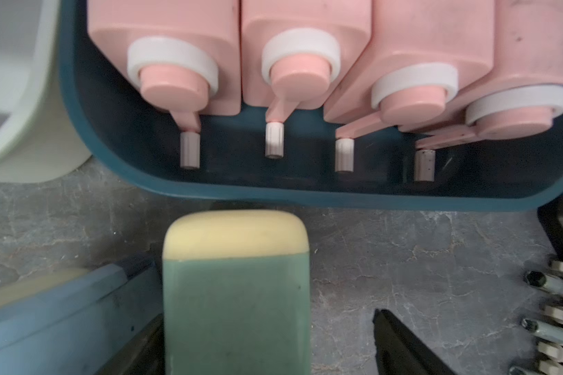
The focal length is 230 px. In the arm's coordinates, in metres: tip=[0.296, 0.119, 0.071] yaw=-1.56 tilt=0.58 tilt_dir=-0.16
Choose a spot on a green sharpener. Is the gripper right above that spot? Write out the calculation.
Green sharpener: pixel (236, 310)
Spot straight below the gripper: (273, 331)
Error right in the picture ≈ -0.015 m
Error up in the picture ≈ 0.013 m
Picture right, in the arm's axes = (cos(yaw), sin(yaw)) = (cos(-1.56), sin(-1.56)) = (0.011, -1.000)
Picture up, in the arm's axes = (-sin(yaw), cos(yaw)) = (1.000, 0.011)
Move = error right × picture right + error up × picture up = -0.015 × (0.011, -1.000) + 0.013 × (1.000, 0.011) = (0.013, 0.015) m
New position = tip + move = (0.296, 0.119) + (0.013, 0.015) = (0.309, 0.134) m
Distance to move = √(0.013² + 0.015²) = 0.01985 m
Lined up (within 0.02 m)? 0.01985 < 0.02, so yes
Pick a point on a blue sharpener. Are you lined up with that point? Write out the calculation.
Blue sharpener: pixel (36, 328)
Spot straight below the gripper: (273, 331)
Error right in the picture ≈ -0.075 m
Error up in the picture ≈ 0.010 m
Picture right, in the arm's axes = (cos(yaw), sin(yaw)) = (cos(-1.56), sin(-1.56)) = (0.011, -1.000)
Picture up, in the arm's axes = (-sin(yaw), cos(yaw)) = (1.000, 0.011)
Move = error right × picture right + error up × picture up = -0.075 × (0.011, -1.000) + 0.010 × (1.000, 0.011) = (0.009, 0.075) m
New position = tip + move = (0.296, 0.119) + (0.009, 0.075) = (0.305, 0.194) m
Distance to move = √(0.009² + 0.075²) = 0.076 m
Lined up (within 0.02 m)? 0.076 ≥ 0.02, so no
